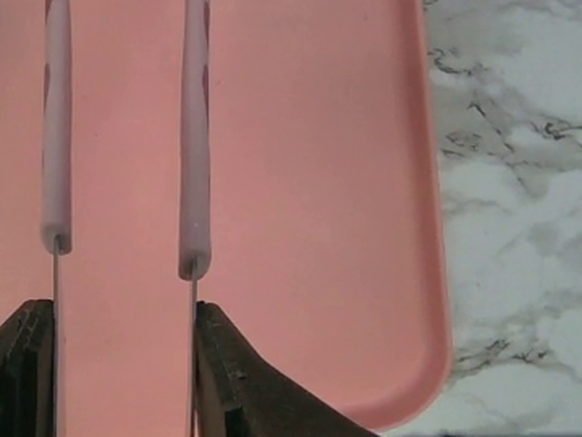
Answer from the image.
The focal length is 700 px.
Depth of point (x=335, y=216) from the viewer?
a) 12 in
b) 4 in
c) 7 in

a)

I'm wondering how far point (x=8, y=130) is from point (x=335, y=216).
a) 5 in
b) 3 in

a)

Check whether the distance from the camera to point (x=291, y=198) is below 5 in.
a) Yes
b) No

b)

